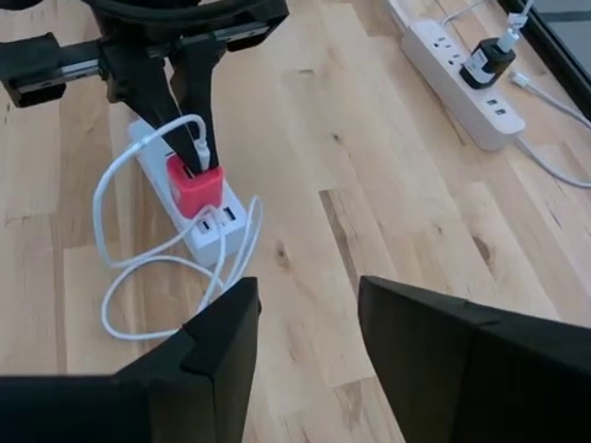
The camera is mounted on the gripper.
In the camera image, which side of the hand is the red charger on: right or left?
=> left
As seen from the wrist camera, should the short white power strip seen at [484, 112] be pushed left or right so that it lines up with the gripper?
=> left
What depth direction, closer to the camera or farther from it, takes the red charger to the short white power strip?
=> farther
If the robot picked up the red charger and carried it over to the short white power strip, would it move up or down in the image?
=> up
